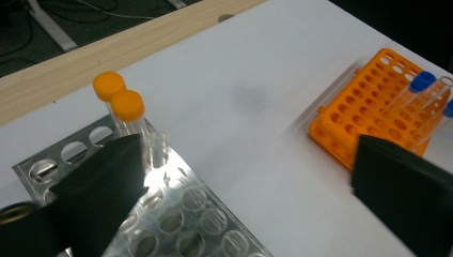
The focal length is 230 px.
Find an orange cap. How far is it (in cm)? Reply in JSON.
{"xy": [109, 84], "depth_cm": 16.3}
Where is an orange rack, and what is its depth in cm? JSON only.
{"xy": [348, 119], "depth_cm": 29.2}
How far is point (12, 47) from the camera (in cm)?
114.3
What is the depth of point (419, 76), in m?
0.232
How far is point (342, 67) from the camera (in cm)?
42.5
